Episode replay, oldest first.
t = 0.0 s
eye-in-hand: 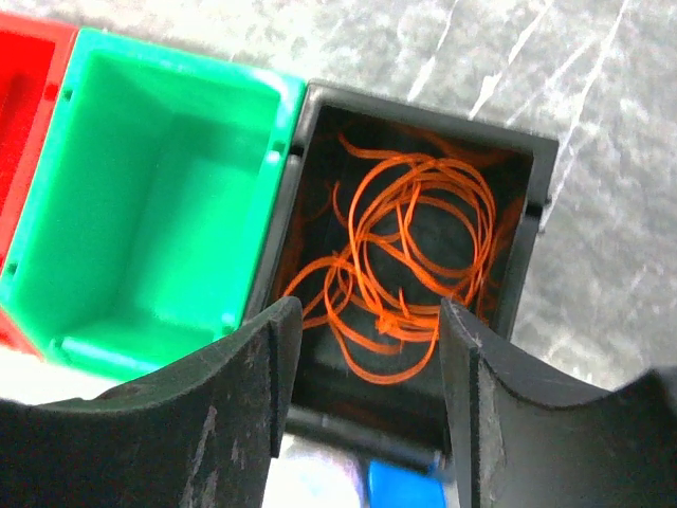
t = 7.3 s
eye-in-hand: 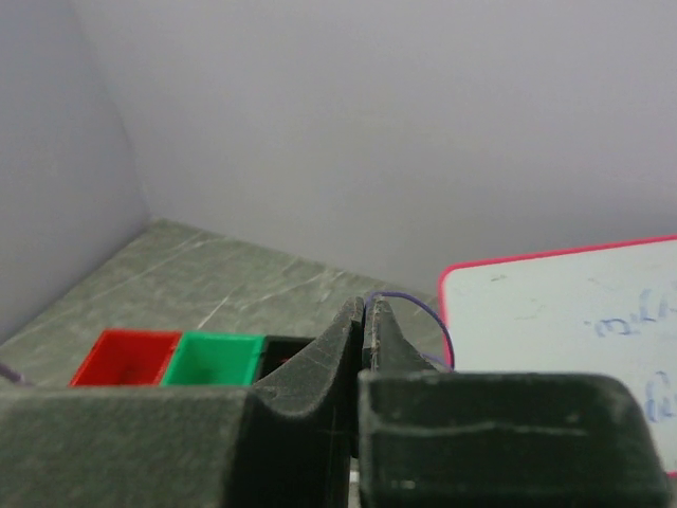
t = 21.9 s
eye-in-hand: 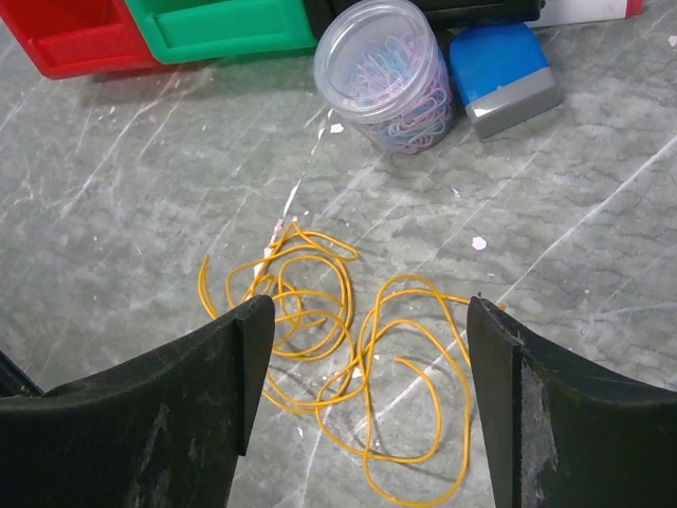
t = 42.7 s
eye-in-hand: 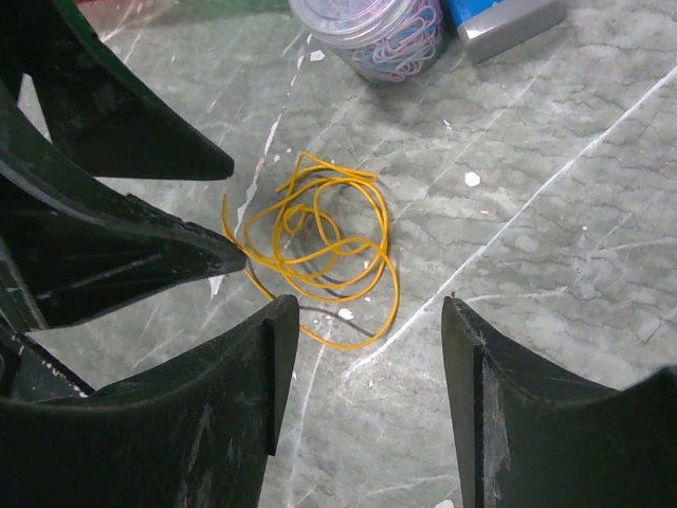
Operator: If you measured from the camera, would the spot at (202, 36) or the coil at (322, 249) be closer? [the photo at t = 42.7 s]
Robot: The coil at (322, 249), I think.
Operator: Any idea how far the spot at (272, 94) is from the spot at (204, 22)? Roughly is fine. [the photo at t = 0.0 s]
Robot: Roughly 14 cm in a straight line.
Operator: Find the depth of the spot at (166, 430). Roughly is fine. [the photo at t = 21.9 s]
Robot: 8 cm or so.
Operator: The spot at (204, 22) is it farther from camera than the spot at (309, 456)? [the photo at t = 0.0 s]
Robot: Yes.
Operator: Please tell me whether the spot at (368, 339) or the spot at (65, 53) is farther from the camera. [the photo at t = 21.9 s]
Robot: The spot at (65, 53) lies farther out.
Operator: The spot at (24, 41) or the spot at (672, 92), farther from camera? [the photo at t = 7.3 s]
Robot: The spot at (24, 41), by depth.
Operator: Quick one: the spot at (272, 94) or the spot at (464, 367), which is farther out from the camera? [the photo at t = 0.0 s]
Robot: The spot at (272, 94) is the farther one.
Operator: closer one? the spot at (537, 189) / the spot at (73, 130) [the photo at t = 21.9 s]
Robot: Pretty sure it's the spot at (537, 189).
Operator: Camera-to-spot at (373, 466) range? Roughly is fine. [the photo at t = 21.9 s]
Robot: 23 cm from the camera.
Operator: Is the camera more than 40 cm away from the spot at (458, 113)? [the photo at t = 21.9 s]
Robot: No.
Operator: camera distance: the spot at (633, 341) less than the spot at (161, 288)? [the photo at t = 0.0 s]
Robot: Yes.
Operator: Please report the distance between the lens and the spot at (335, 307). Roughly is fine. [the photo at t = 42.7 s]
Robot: 25 cm, roughly.
